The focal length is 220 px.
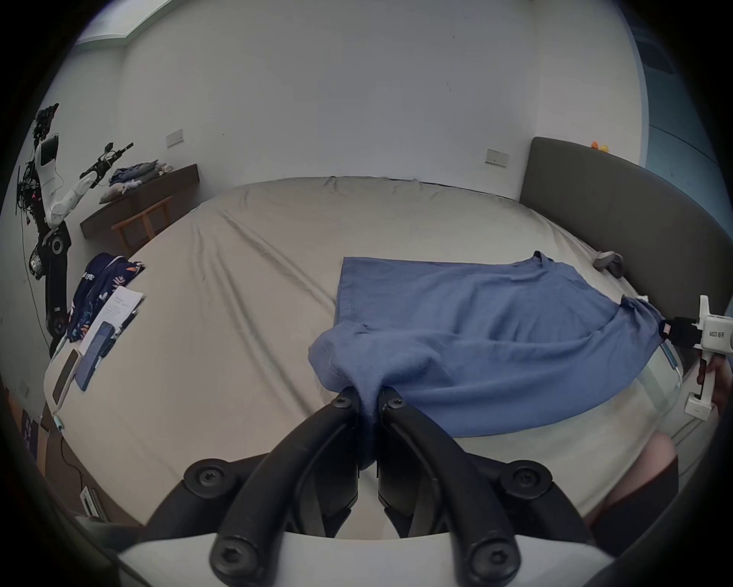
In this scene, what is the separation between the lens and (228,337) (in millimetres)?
265

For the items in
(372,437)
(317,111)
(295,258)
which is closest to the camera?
(372,437)

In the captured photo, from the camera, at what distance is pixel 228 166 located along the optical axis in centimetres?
103.1

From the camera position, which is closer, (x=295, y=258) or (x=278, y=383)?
(x=278, y=383)

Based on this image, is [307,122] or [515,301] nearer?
[515,301]

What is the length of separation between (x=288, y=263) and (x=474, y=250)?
0.44 m

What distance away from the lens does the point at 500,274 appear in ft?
1.22

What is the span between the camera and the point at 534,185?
3.273ft

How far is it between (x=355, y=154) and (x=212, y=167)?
94.1cm

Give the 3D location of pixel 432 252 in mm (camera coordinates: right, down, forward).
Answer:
(148, -96, 472)

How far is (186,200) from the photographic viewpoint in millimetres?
1085

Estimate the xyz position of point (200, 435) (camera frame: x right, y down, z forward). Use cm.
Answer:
(-18.4, 15.4, 15.8)

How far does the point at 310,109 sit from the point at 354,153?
0.37 m

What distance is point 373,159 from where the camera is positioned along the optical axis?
1095mm

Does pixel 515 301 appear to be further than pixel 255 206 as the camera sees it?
No

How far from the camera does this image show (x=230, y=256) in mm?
435

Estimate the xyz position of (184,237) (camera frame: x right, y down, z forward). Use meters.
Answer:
(-0.613, -0.193, 0.545)

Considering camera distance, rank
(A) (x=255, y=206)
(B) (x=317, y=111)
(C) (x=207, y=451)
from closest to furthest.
(C) (x=207, y=451)
(A) (x=255, y=206)
(B) (x=317, y=111)

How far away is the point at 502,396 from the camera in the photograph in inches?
6.40

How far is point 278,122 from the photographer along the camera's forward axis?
912 millimetres

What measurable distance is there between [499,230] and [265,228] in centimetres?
74.8

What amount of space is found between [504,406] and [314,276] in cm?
34.2

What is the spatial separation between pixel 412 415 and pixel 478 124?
1.50 meters
